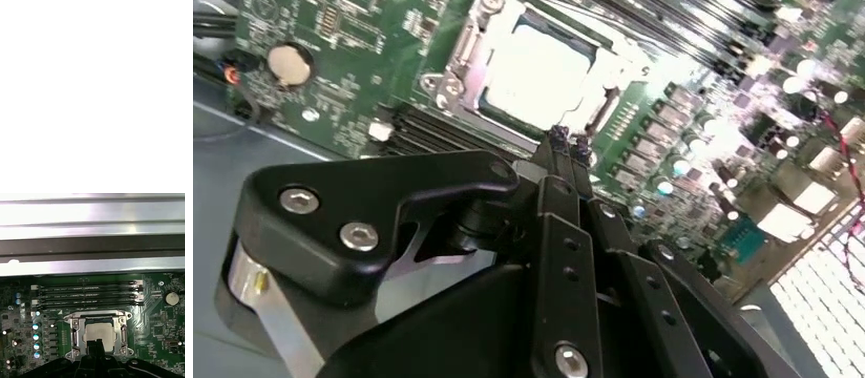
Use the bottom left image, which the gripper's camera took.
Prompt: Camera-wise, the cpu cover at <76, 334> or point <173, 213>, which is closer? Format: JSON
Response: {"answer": "cpu cover at <76, 334>"}

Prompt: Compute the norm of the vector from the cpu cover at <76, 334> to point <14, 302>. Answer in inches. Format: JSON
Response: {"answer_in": 4.0}

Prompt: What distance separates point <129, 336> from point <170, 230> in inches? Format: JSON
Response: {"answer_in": 7.6}

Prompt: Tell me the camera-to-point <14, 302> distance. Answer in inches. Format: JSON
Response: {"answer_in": 8.7}

